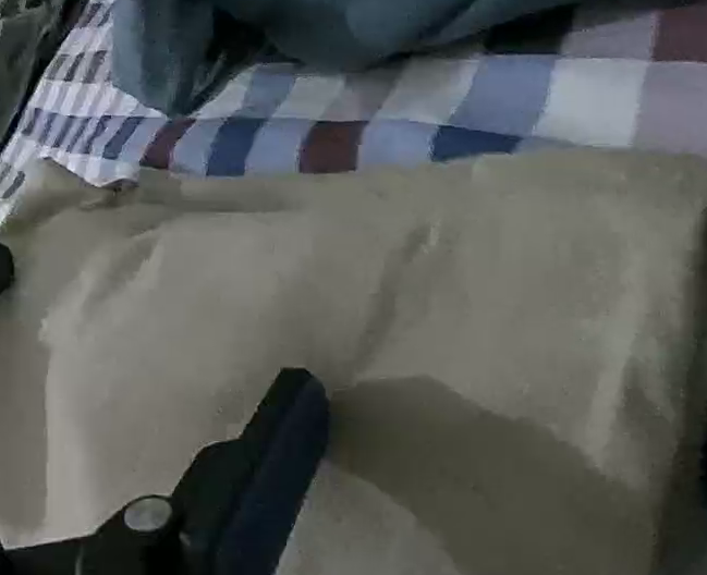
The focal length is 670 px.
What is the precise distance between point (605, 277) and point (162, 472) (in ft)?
0.362

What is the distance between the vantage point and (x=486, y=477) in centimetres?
10.7

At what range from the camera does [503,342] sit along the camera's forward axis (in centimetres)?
11.6

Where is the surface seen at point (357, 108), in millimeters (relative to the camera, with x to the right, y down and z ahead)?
(0, -52, 194)

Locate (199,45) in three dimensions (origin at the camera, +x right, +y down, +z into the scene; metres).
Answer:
(-0.049, -0.071, 0.193)

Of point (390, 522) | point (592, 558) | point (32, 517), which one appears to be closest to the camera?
point (592, 558)

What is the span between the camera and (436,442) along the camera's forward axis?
11.5 centimetres

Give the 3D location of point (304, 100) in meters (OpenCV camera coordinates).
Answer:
(-0.017, -0.060, 0.213)

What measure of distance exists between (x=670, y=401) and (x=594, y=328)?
0.018 m

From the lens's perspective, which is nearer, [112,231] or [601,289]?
[601,289]

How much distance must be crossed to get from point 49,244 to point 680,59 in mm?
221

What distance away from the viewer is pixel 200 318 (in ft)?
0.543

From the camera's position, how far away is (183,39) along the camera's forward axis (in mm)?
191

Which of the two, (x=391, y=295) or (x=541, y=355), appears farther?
(x=391, y=295)

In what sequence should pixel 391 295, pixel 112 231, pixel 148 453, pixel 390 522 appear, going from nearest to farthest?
pixel 390 522 < pixel 391 295 < pixel 148 453 < pixel 112 231

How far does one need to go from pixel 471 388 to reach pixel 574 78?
0.081m

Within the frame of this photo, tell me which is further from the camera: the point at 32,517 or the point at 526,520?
the point at 32,517

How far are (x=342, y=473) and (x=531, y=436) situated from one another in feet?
0.121

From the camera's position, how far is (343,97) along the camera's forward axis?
0.200 metres

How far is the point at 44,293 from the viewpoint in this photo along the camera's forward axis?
0.733 ft

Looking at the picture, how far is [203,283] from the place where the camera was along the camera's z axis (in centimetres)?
17.1

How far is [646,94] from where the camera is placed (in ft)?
0.439
